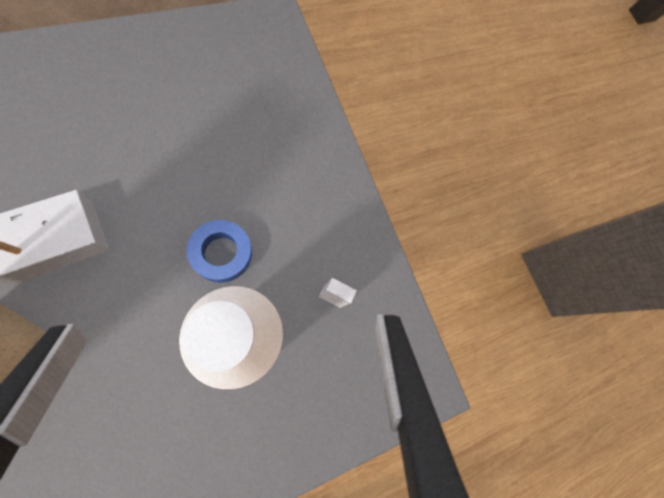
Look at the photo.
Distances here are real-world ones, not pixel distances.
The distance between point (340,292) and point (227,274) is 0.105 metres.
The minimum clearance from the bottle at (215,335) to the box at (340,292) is 0.047 metres.
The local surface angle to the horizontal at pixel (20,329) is 90°.
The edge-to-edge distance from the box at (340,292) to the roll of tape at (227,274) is 0.075 metres.
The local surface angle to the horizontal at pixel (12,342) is 90°.
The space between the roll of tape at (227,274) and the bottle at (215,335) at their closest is 0.025 metres.
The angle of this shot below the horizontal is 73°.
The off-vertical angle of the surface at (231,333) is 90°.
